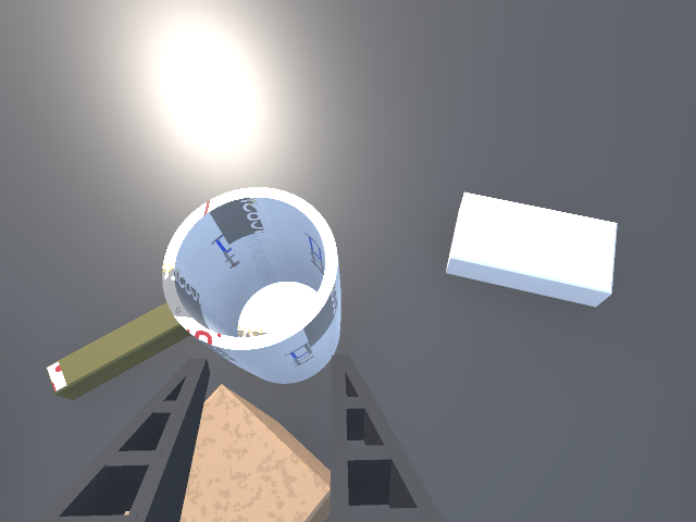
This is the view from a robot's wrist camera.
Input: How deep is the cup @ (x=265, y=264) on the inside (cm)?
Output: Approx. 6.3 cm
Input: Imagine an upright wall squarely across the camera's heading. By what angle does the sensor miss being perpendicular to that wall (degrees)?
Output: Approx. 24 deg
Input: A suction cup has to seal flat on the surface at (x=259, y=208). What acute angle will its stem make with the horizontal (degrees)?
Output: Approx. 1 deg
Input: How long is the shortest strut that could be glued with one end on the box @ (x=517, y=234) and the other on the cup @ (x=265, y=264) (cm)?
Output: Approx. 4.8 cm
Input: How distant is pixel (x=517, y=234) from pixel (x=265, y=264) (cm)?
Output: Approx. 10.0 cm
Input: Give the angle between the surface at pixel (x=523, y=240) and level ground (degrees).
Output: Approx. 0 deg
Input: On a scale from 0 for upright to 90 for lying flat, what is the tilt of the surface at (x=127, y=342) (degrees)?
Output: Approx. 90 deg
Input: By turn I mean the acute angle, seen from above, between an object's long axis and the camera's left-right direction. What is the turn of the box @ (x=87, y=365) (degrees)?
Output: Approx. 30 deg
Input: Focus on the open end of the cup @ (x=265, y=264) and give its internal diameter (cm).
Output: Approx. 4.4 cm
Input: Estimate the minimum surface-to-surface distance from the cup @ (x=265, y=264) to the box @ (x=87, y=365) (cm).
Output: Approx. 1.3 cm
